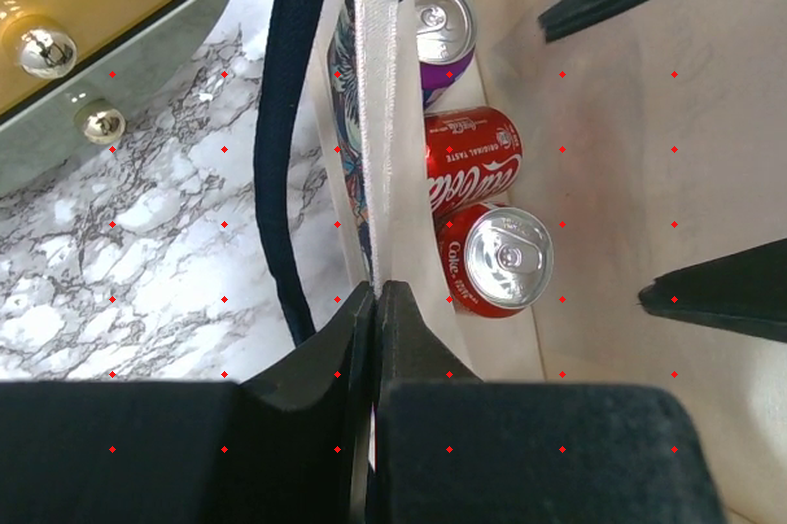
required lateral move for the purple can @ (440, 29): Right.
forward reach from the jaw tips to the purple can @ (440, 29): 17.4 cm.
